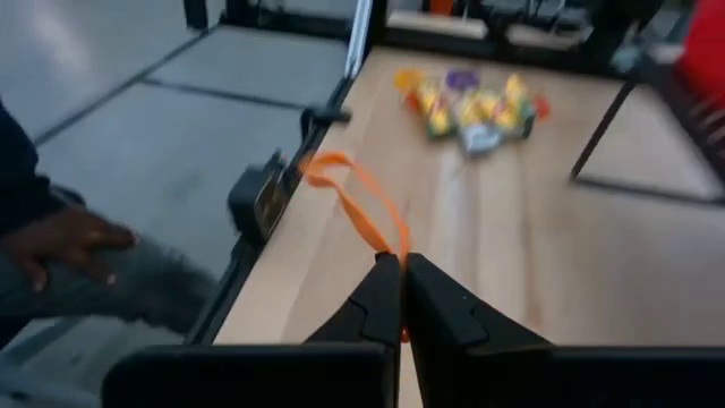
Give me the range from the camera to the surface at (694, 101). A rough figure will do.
About 26 cm
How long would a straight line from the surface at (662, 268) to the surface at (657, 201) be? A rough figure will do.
About 10 cm
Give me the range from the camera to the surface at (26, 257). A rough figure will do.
About 54 cm
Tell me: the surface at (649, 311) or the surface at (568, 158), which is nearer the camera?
The surface at (649, 311)
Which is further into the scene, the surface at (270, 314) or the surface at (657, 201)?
The surface at (657, 201)
